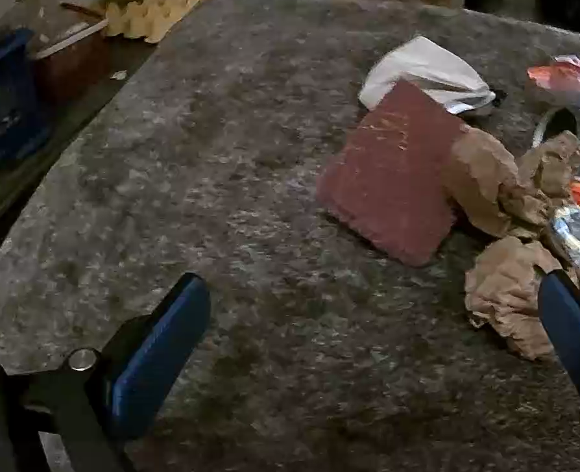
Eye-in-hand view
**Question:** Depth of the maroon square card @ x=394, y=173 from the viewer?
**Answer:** About 172 millimeters

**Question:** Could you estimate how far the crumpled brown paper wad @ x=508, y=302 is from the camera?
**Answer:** About 121 millimeters

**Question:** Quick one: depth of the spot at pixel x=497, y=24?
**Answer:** About 315 millimeters

